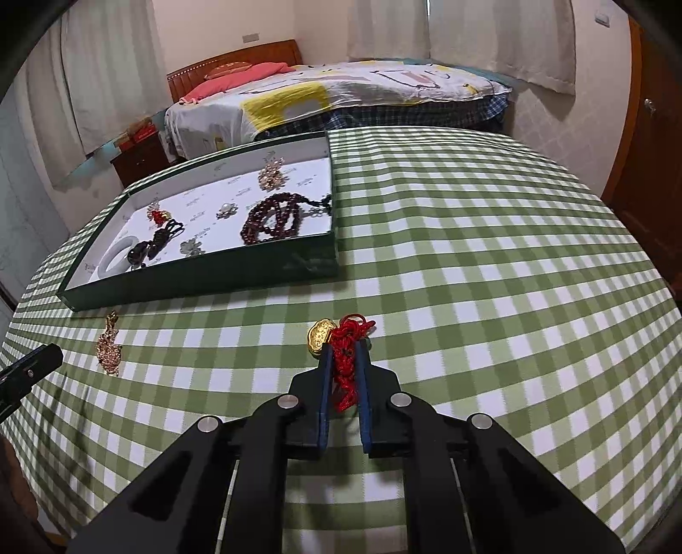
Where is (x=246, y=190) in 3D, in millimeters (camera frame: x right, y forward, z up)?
(-112, 269, 108)

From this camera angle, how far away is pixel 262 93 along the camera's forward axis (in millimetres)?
492

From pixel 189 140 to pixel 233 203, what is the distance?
120.1 cm

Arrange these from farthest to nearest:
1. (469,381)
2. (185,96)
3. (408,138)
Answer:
(185,96) → (408,138) → (469,381)

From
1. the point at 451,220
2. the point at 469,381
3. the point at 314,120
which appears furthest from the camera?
the point at 314,120

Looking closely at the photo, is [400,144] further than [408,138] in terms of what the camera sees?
No

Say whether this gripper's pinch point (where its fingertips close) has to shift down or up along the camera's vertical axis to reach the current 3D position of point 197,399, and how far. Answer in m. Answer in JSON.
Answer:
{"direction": "down", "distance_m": 0.028}

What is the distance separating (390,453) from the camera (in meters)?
0.07

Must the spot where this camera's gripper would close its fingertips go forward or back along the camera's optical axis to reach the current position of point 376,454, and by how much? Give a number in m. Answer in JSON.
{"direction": "back", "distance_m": 0.063}

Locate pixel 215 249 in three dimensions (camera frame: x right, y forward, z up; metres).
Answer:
(-0.112, 0.206, 0.032)

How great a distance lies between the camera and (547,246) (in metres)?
0.17

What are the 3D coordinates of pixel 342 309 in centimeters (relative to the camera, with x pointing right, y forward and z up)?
(-0.2, 15.5, -1.4)

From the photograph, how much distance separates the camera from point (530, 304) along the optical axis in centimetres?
14.0

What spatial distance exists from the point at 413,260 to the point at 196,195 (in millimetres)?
282

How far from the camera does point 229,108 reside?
462mm

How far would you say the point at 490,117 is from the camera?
3.117ft

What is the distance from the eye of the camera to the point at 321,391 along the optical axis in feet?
0.28

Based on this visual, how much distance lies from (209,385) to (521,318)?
7.48 inches

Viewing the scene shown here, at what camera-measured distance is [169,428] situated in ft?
0.36

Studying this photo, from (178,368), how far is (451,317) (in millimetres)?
170

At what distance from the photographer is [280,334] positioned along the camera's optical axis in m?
0.15

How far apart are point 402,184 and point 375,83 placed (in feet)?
1.99

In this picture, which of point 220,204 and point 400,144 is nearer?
point 220,204

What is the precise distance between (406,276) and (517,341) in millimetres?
82

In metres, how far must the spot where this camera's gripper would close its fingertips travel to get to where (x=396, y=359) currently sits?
0.03

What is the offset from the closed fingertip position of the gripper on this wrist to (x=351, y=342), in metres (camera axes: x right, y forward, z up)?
(0.002, -0.001, 0.008)

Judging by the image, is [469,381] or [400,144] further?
[400,144]
